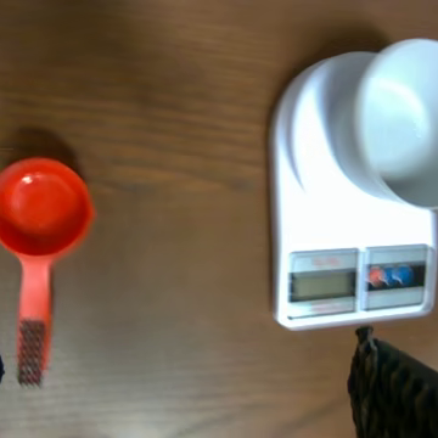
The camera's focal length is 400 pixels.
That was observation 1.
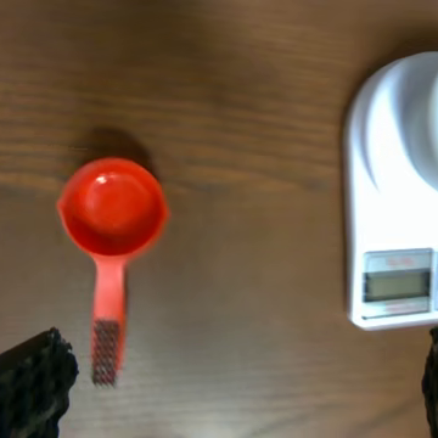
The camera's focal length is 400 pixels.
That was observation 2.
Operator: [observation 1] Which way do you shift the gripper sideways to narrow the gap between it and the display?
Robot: right
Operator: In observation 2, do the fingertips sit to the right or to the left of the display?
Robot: left
